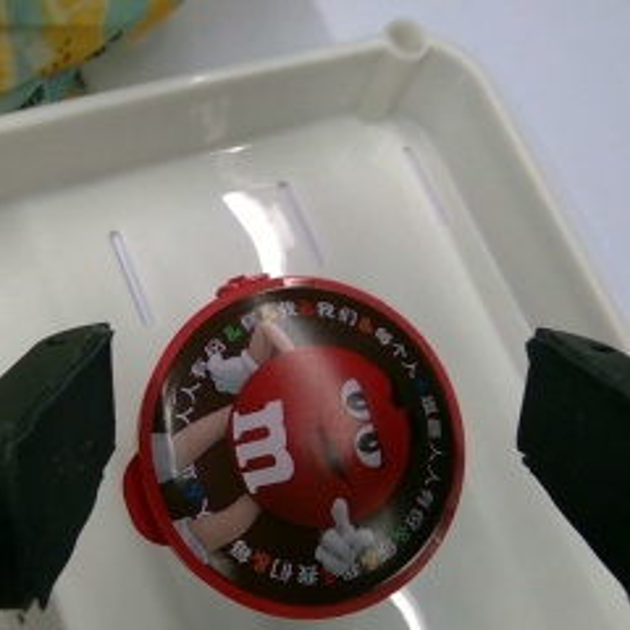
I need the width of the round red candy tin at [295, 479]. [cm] About 6.4 cm across.
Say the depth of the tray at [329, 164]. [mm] 219 mm or so.
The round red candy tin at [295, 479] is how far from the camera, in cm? Roughly 10.4 cm.
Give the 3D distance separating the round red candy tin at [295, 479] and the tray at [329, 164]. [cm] I get 14.6 cm.
